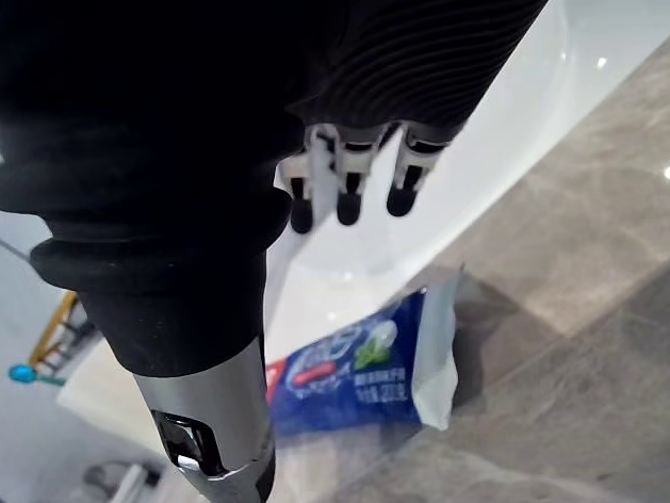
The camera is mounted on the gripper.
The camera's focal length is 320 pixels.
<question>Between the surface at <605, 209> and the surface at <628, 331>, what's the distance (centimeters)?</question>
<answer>3.3 cm</answer>
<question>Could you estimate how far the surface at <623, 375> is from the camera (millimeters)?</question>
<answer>88 mm</answer>
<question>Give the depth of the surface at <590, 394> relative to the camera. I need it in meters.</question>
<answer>0.092 m</answer>
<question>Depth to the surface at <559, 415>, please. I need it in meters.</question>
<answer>0.095 m</answer>
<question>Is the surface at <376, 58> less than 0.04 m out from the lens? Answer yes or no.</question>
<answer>No</answer>
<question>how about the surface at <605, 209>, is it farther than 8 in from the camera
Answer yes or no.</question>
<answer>No</answer>
